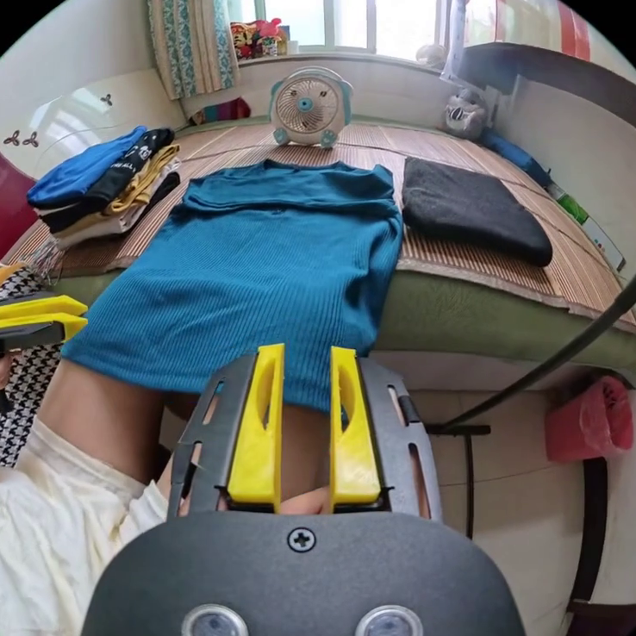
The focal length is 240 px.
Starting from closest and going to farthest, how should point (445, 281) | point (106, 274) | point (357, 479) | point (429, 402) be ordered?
point (357, 479) < point (445, 281) < point (106, 274) < point (429, 402)

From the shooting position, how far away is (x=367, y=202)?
0.47 metres

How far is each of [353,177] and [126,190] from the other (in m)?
0.55

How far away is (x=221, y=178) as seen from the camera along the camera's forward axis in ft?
1.94

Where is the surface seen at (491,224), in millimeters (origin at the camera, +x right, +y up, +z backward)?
(355, 205, -410)

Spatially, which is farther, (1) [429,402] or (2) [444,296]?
(1) [429,402]

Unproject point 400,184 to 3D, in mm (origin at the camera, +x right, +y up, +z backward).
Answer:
(217, 360, -580)

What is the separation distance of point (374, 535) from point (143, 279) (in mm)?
384

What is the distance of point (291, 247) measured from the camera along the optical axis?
42.1 cm

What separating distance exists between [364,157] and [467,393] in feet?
2.99

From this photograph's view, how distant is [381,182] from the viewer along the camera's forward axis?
1.619 ft

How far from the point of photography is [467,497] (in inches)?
21.59

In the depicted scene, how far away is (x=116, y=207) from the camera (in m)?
0.42

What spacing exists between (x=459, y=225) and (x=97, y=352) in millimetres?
607

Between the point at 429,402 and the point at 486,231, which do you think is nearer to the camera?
the point at 486,231

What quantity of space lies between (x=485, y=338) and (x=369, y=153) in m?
0.73

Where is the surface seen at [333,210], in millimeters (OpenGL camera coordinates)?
(34, 227, -488)

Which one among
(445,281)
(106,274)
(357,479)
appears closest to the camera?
(357,479)

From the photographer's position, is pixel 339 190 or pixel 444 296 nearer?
pixel 444 296

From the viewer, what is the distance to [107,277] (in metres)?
0.43

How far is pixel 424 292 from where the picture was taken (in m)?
0.38

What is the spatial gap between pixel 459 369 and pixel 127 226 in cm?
100.1

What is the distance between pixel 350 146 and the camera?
0.82 metres
